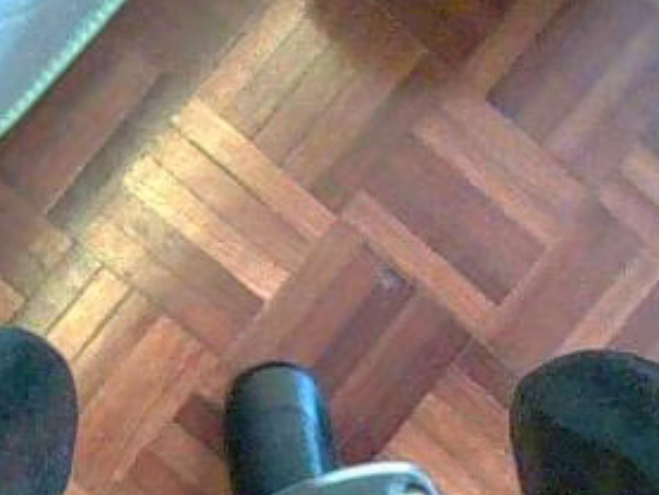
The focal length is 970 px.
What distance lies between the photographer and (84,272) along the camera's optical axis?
632mm

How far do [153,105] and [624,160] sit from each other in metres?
0.329

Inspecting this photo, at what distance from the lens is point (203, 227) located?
64.9 centimetres

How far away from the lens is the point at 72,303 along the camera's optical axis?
0.629 metres

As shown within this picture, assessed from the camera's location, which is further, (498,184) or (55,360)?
(498,184)

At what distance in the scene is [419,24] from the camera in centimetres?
68.7

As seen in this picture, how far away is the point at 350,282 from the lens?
66.6 cm

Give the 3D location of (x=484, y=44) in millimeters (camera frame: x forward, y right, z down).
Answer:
(694, 104, -138)

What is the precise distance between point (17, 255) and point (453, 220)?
0.971ft

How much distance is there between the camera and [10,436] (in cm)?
7.7

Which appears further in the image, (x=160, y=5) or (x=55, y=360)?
(x=160, y=5)

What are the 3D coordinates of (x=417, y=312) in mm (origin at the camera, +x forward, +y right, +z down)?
(671, 59, 46)

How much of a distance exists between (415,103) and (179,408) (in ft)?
0.861

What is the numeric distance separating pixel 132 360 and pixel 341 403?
5.71 inches

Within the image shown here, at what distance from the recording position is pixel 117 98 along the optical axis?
25.45 inches

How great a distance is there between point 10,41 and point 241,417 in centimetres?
26.6

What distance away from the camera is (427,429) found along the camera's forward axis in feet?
2.182

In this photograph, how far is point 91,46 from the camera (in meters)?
0.644

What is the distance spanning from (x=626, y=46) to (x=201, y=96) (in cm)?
29.9

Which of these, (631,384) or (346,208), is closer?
(631,384)

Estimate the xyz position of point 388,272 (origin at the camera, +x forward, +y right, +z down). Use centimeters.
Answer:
(67.1, 3.9, 1.8)
